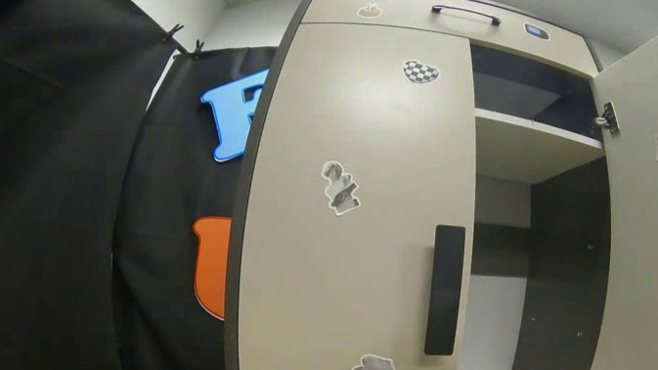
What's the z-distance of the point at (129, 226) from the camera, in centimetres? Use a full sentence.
From the viewpoint of this photo, the point at (129, 226) is 70.2 centimetres away.
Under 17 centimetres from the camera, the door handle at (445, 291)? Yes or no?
No
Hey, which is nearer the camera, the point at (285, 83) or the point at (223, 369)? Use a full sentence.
Between the point at (285, 83) and the point at (223, 369), the one closer to the camera is the point at (285, 83).
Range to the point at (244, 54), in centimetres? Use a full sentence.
The distance from the camera to the point at (244, 54) is 90.2 centimetres.
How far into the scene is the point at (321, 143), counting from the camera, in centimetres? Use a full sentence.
The camera sees the point at (321, 143) at a depth of 33.6 centimetres.
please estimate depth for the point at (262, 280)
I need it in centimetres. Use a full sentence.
From where the picture was taken, the point at (262, 280) is about 30.0 centimetres away.
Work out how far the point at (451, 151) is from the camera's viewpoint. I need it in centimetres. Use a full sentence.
The camera is separated from the point at (451, 151) by 32.3 centimetres.
